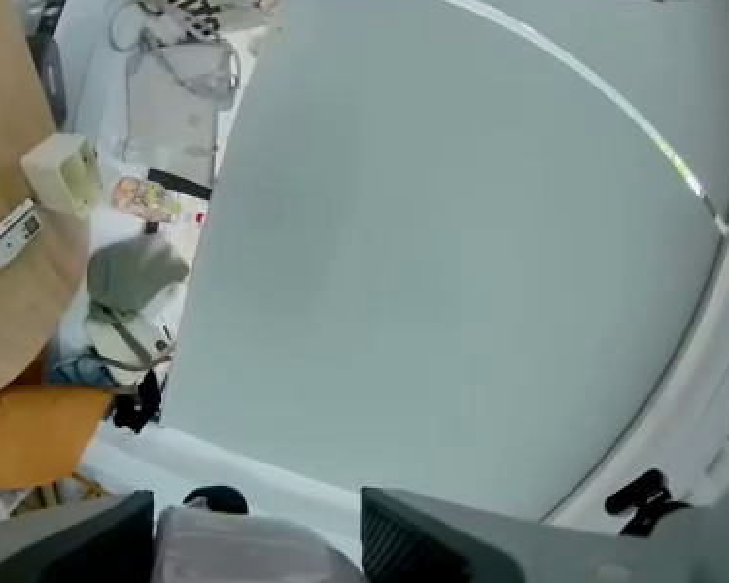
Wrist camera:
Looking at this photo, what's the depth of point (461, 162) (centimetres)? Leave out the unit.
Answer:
83.7
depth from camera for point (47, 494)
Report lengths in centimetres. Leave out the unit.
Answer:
62.0
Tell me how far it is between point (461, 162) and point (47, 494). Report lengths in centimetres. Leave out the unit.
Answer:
215.6
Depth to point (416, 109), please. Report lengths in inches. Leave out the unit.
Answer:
31.6
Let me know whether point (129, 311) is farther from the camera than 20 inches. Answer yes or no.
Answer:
Yes
